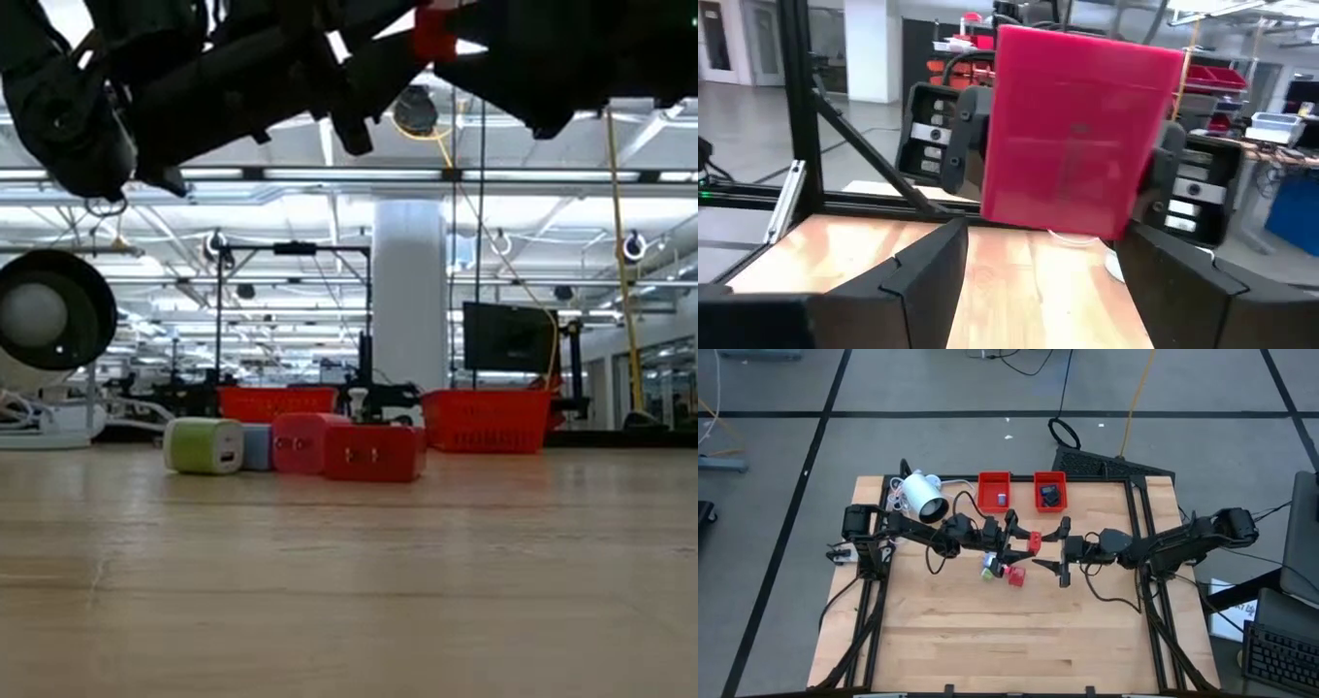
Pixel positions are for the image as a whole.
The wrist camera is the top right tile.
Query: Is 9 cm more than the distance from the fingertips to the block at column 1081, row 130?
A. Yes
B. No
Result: A
